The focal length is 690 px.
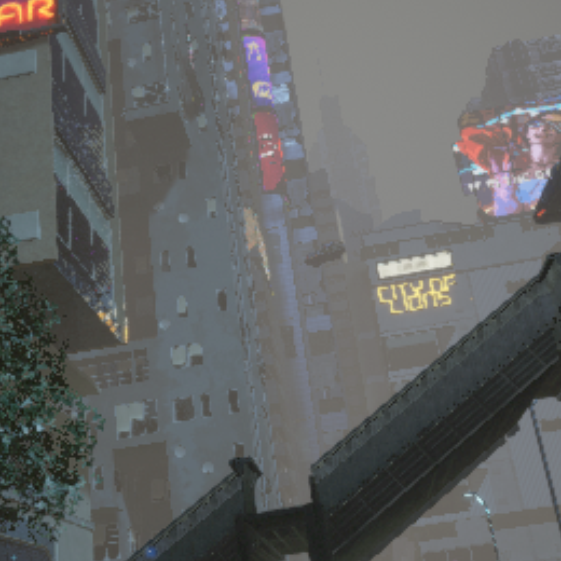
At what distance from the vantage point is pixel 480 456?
16.5m

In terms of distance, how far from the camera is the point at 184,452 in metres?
34.8

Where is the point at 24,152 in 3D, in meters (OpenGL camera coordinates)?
(-7.61, 3.49, -22.25)

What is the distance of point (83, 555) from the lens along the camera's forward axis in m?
23.9

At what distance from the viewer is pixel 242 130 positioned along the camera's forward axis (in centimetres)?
8060

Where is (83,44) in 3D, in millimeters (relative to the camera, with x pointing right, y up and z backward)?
(-7429, 8433, -29053)

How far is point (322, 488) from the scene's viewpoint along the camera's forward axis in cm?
1261

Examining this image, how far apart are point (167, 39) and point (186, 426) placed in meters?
22.8

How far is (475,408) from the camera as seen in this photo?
42.4 feet

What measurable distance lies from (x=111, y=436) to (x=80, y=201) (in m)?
15.4

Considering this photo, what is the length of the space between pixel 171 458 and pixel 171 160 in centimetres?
1840

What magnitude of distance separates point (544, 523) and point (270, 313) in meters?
37.7

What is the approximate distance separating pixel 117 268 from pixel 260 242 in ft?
164

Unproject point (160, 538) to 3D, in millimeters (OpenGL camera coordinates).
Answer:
(-2276, -4952, -12446)

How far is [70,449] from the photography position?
33.4 ft

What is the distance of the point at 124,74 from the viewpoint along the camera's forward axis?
43470 millimetres

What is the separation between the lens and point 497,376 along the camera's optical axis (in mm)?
13191
